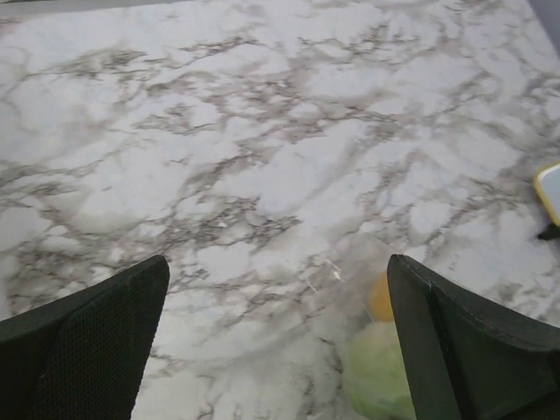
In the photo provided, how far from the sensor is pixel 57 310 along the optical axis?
93 millimetres

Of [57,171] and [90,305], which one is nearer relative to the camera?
[90,305]

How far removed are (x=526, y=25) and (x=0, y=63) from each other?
0.781 m

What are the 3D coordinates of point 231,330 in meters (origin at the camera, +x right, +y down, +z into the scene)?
(-0.049, 0.124, 0.400)

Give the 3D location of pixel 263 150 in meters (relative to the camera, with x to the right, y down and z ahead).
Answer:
(-0.020, -0.072, 0.470)

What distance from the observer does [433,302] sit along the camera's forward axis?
0.330 feet

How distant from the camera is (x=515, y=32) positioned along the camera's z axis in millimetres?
639

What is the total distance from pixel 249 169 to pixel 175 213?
99 millimetres

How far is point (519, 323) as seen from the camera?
0.079m

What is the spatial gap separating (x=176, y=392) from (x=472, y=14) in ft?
2.300

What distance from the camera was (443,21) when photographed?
1.993 ft

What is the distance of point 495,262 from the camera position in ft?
1.616

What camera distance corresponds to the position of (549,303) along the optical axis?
0.491 m

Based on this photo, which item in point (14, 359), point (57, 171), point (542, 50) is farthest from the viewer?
point (542, 50)

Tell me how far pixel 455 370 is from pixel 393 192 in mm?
422

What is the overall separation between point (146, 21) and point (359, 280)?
16.24 inches

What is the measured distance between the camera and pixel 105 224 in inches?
15.97

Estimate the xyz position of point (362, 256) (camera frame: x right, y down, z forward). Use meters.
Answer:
(0.098, 0.055, 0.456)

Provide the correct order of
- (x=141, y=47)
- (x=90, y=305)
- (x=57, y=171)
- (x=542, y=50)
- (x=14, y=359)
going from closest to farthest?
(x=14, y=359), (x=90, y=305), (x=57, y=171), (x=141, y=47), (x=542, y=50)

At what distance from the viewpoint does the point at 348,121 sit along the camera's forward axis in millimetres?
510

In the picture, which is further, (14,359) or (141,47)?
(141,47)

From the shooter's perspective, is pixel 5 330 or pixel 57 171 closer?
pixel 5 330

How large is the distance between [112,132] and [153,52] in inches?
4.69
